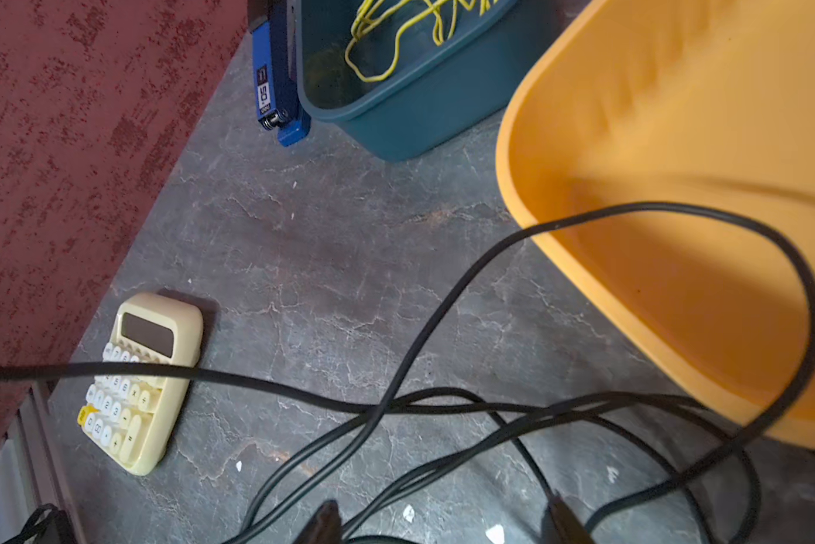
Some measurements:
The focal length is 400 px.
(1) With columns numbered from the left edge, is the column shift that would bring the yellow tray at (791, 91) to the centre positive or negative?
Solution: negative
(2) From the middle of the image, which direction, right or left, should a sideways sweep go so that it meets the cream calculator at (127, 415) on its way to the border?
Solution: left
